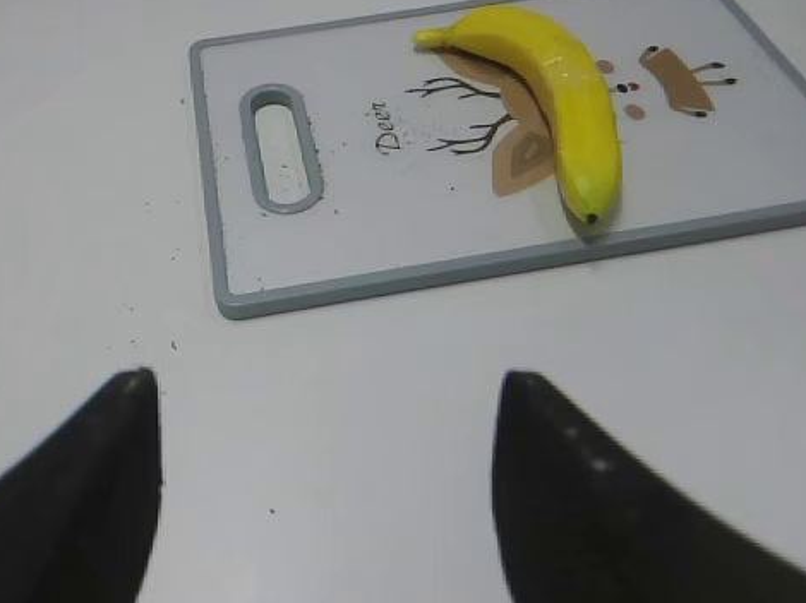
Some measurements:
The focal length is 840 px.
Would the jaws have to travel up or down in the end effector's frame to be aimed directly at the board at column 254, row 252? Down
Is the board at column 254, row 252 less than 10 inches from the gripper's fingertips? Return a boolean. False
